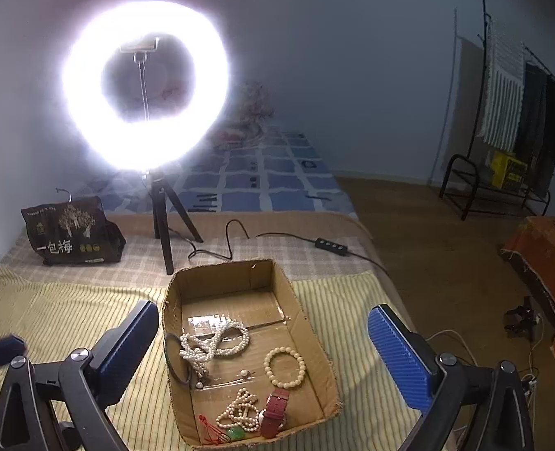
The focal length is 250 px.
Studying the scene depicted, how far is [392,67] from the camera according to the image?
1.382 m

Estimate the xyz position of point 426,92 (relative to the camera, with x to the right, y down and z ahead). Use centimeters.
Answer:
(112.4, -98.7, 146.4)

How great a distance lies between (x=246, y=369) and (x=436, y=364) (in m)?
0.292

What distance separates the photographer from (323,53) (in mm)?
1343

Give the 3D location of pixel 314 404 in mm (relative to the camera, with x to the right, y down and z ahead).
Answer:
(50, 223, 258)

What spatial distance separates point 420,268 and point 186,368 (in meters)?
1.070

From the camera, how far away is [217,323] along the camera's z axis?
1.168 ft

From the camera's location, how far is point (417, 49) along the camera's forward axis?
1280 mm

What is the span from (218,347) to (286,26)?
1697mm

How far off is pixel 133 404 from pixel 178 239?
1.224 feet

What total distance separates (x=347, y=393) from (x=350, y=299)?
0.563 feet

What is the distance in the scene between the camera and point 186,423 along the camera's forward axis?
20.1 cm

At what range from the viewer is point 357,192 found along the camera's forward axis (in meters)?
1.645

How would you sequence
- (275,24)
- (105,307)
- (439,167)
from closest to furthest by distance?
(105,307) < (275,24) < (439,167)

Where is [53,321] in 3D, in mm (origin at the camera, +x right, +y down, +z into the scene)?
(-401, 174, 297)

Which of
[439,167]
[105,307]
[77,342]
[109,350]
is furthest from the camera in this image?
[439,167]

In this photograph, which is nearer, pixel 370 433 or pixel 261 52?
pixel 370 433

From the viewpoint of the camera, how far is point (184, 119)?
35.3 cm

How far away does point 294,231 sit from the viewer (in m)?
0.589

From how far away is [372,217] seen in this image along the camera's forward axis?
4.523 feet

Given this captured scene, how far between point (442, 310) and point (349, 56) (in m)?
1.549

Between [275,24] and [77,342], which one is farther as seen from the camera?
[275,24]

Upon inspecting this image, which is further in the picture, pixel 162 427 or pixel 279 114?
pixel 279 114
